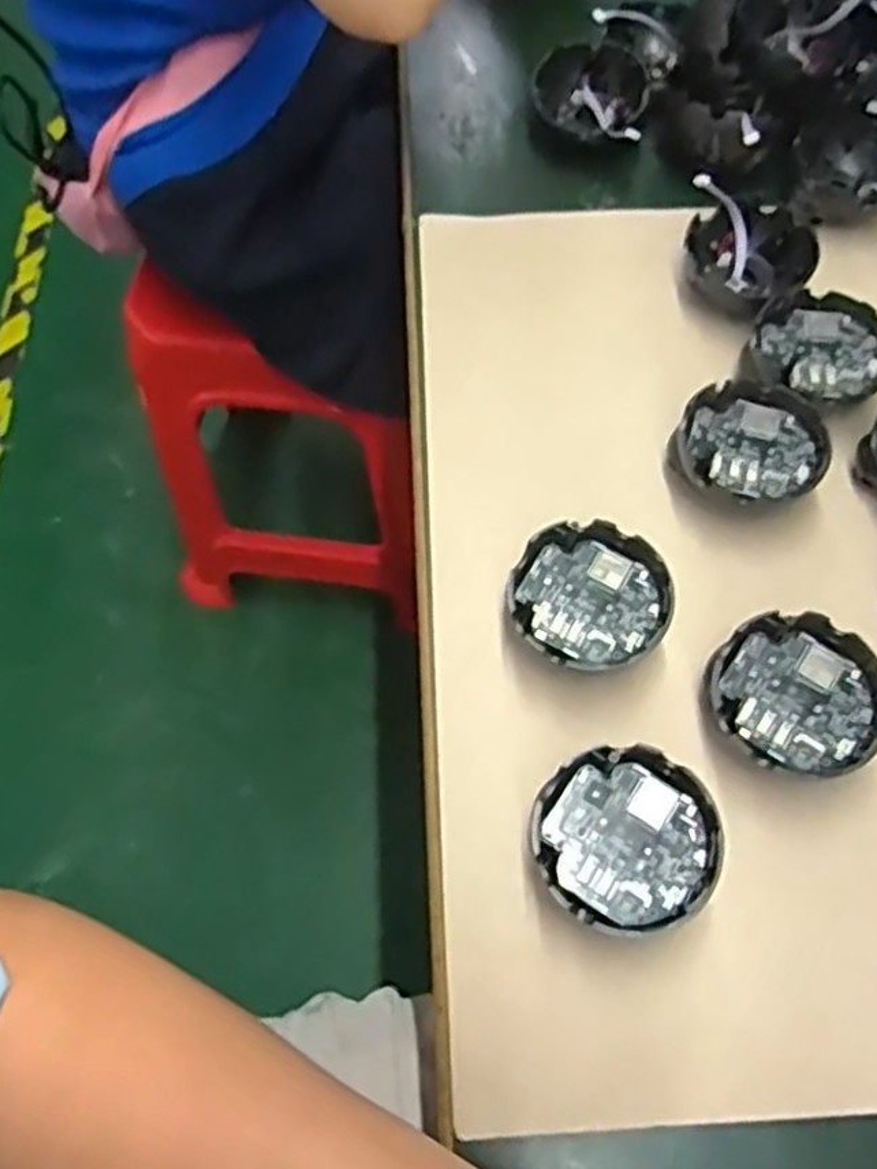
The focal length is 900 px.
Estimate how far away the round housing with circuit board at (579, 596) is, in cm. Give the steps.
Endpoints: (505, 596), (674, 596)
True size ≈ 7.7 cm
Size in pixels = 674 − 505 = 169 px
Depth = focal length × true size ÷ size in pixels = 900 × 7.7 ÷ 169 = 41.0 cm
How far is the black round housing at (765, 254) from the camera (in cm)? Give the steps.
Endpoints: (684, 259), (819, 259)
True size ≈ 7.5 cm
Size in pixels = 819 − 684 = 135 px
Depth = focal length × true size ÷ size in pixels = 900 × 7.5 ÷ 135 = 50.0 cm
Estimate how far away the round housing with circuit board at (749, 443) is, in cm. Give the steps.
Endpoints: (667, 445), (831, 445)
True size ≈ 8.1 cm
Size in pixels = 831 − 667 = 164 px
Depth = focal length × true size ÷ size in pixels = 900 × 8.1 ÷ 164 = 44.5 cm
